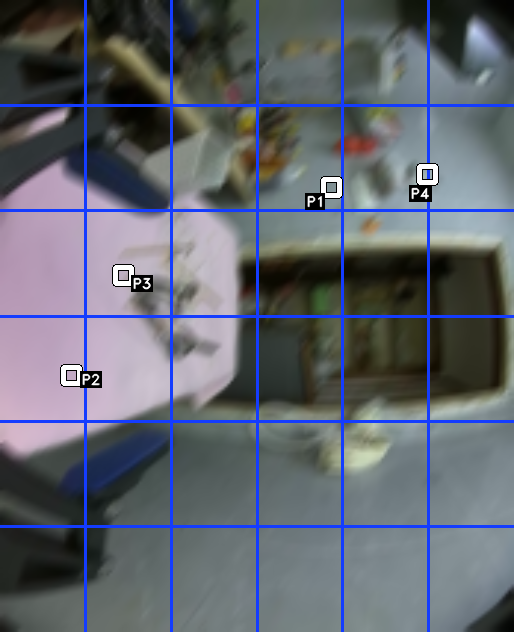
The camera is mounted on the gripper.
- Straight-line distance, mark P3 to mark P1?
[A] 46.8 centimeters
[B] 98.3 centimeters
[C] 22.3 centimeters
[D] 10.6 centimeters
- B
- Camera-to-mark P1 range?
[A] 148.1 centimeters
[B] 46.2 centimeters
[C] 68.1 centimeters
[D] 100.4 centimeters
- D
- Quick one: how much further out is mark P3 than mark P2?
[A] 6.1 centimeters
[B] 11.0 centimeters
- B
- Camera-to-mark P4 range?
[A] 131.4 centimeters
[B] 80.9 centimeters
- B
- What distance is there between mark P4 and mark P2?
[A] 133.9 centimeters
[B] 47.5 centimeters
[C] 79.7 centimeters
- A
